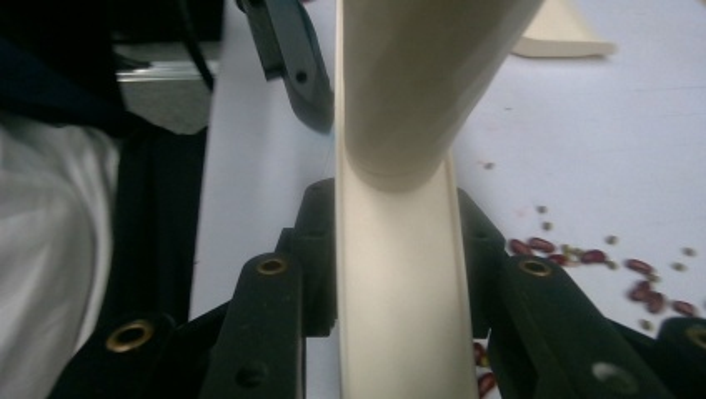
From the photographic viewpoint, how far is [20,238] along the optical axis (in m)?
0.20

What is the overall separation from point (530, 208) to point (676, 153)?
0.441 feet

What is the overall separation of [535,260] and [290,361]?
2.06 inches

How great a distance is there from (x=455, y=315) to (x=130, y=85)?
4.715 ft

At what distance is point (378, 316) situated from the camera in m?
0.07

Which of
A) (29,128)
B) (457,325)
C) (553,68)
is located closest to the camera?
(457,325)

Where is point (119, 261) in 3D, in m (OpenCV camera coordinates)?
(-0.143, 0.038, 0.220)

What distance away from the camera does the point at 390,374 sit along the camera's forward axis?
67mm

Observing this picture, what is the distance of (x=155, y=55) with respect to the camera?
51.51 inches

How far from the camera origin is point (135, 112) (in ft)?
3.79

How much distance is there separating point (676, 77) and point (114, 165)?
1.527ft

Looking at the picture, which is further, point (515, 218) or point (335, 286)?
point (515, 218)

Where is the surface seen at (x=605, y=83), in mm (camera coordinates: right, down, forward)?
(212, -98, 300)

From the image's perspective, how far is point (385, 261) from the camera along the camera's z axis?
7.8 centimetres

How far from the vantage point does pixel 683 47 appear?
0.34m

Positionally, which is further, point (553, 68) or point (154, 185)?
point (553, 68)

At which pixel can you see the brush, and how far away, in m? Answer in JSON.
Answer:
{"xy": [397, 275], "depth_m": 0.076}

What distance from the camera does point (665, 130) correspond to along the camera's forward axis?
273mm

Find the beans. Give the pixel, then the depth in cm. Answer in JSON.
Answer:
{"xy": [600, 256], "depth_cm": 21.0}
